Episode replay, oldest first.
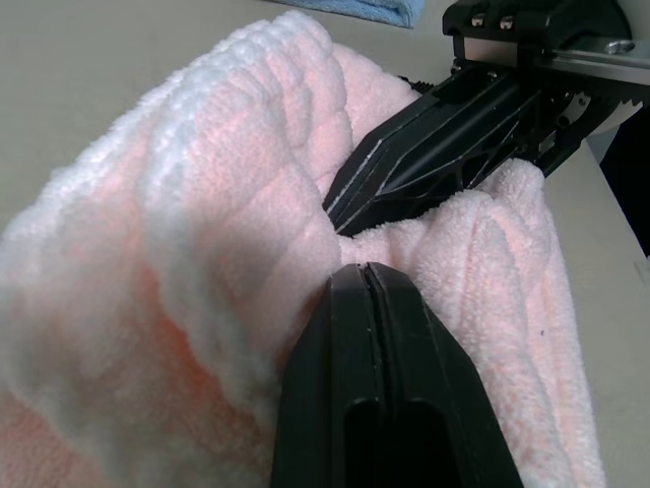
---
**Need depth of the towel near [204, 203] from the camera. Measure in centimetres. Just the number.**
7.4

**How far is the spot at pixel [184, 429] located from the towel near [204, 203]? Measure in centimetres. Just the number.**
4.0

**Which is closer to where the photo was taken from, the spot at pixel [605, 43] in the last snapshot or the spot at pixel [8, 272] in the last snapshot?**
spot at pixel [8, 272] in the last snapshot

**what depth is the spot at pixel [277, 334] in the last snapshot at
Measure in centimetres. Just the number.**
7.8

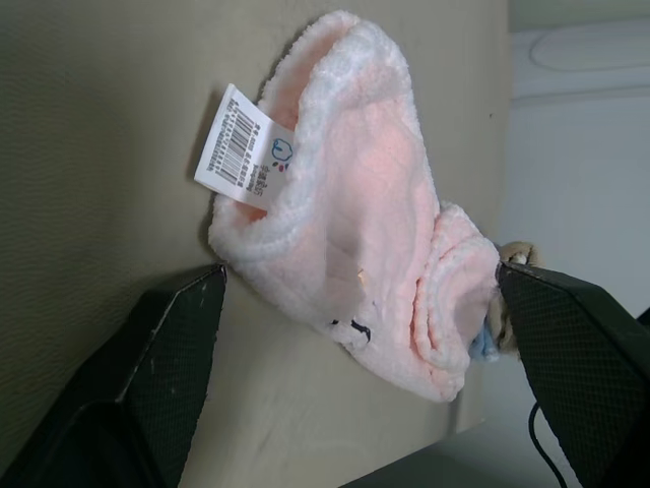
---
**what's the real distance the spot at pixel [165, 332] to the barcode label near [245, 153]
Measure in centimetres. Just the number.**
4.7

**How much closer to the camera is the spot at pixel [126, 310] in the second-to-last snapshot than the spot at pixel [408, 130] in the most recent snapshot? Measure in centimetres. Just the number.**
9.1

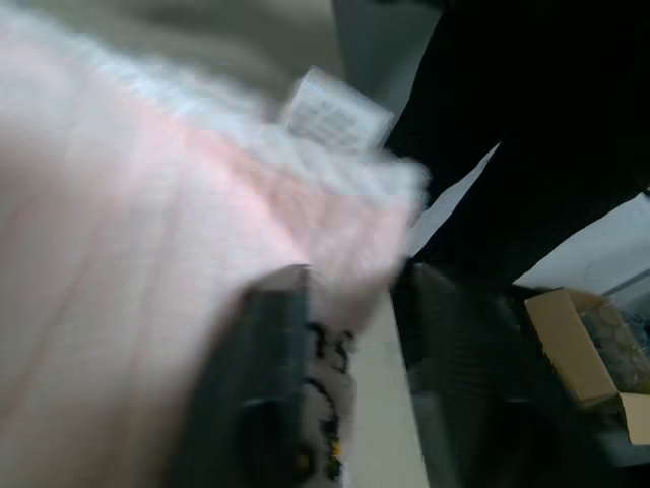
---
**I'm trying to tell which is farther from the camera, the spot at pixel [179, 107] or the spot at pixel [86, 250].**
spot at pixel [179, 107]

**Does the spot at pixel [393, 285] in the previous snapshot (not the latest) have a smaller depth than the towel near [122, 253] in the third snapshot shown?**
no

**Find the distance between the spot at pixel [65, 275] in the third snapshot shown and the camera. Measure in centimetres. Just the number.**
7.7

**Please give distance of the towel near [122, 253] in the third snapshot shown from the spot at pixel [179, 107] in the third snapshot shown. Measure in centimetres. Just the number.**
4.6

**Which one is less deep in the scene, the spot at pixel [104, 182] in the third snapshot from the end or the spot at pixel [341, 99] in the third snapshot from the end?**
spot at pixel [104, 182] in the third snapshot from the end

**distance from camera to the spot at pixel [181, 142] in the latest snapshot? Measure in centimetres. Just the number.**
10.2

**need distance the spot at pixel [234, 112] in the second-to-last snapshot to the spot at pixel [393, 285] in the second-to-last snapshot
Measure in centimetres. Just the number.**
10.9

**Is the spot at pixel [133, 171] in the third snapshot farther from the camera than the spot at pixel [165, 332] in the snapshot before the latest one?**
yes

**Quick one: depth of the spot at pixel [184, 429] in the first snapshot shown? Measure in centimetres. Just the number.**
6.8

